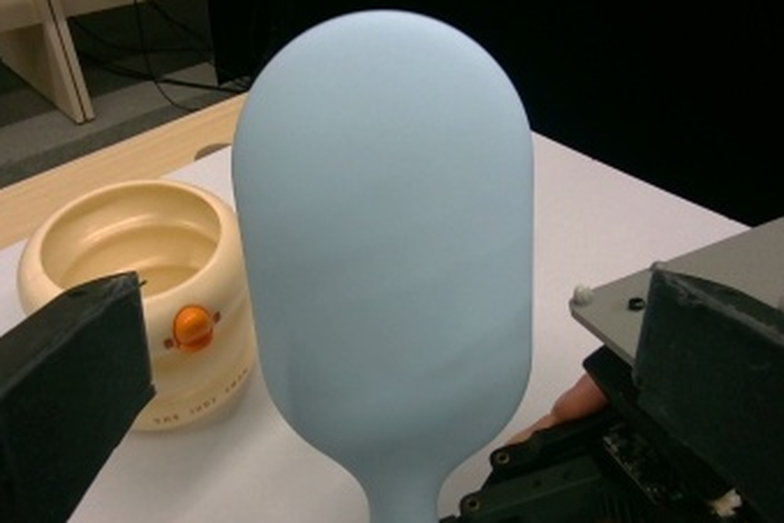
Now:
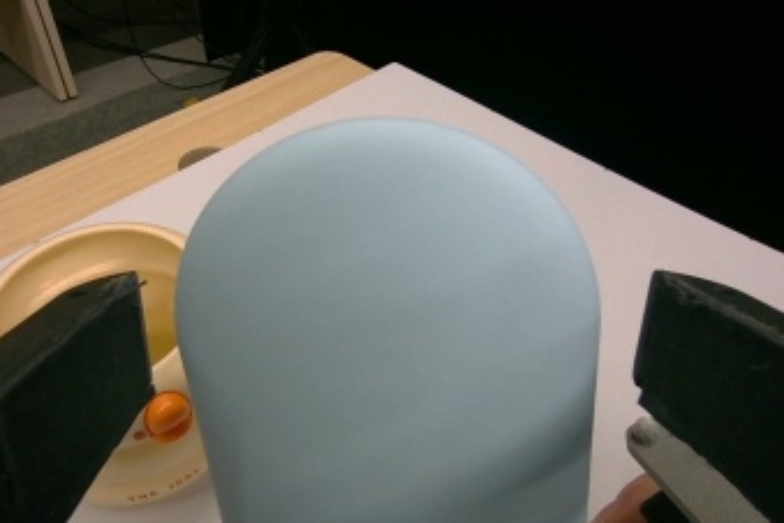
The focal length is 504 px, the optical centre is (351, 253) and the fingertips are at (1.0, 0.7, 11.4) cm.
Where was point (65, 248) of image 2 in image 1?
[102, 203]
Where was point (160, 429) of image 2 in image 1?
[187, 338]
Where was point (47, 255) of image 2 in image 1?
[88, 206]
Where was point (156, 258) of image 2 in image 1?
[181, 214]
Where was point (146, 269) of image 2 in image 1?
[172, 226]
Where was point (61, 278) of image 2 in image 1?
[98, 230]
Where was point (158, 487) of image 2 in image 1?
[183, 409]
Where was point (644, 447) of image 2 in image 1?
[581, 307]
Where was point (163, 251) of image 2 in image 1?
[188, 206]
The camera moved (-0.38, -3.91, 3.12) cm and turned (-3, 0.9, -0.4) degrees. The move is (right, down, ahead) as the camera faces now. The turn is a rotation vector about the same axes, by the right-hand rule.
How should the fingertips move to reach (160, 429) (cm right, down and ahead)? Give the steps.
In image 1: (187, 338)
Lens distortion: small
Without the rotation = (187, 338) rotated by (3, -0.9, 0.4) degrees = (179, 310)
Disparity in y = 310 − 429 = -119 px
Pixels from centre = 310 − 253 = 57 px
Depth = (focal length × move down − pixels from centre × move ahead) / disparity = (504 × (-3.91) − 57 × 3.12) / (-119) = (-1970.64 − 177.84) / (-119) = -2148.48 / (-119) = 18.1 cm
Right of the camera = (x − centre x) × depth / focal length = (160 − 351) × 18.1 / 504 = -6.9 cm
Down from the camera = (y − centre y) × depth / focal length = (429 − 253) × 18.1 / 504 = 6.3 cm
Offset = (right, down, depth) − fingertips = (-6.9, 6.3, 18.1) − (1.0, 0.7, 11.4) = (-7.9, 5.6, 6.7) cm
Between the fingers? no
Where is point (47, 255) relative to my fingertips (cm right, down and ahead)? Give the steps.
In image 1: (88, 206)
Lens distortion: small
Without the rotation = (88, 206) rotated by (3, -0.9, 0.4) degrees = (77, 177)
Disparity in y = 177 − 255 = -78 px
Pixels from centre = 177 − 253 = -76 px
Depth = (focal length × move down − pixels from centre × move ahead) / disparity = (504 × (-3.91) − (-76) × 3.12) / (-78) = (-1970.64 − (-237.12)) / (-78) = -1733.52 / (-78) = 22.2 cm
Right of the camera = (x − centre x) × depth / focal length = (47 − 351) × 22.2 / 504 = -13.4 cm
Down from the camera = (y − centre y) × depth / focal length = (255 − 253) × 22.2 / 504 = 0.1 cm
Offset = (right, down, depth) − fingertips = (-13.4, 0.1, 22.2) − (1.0, 0.7, 11.4) = (-14.4, -0.6, 10.8) cm
Between the fingers? no
